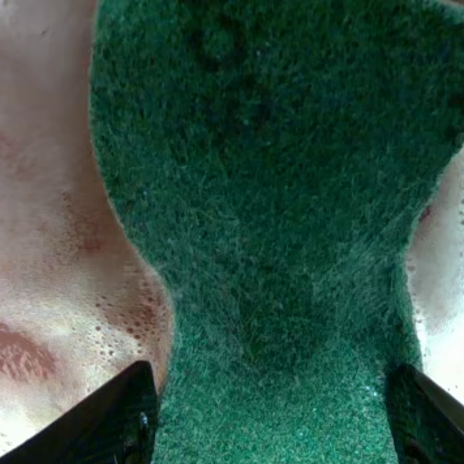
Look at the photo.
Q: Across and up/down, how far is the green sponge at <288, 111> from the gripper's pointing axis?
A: 0.4 cm to the right, then 5.9 cm up
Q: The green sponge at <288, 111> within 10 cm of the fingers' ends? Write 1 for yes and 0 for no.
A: 1
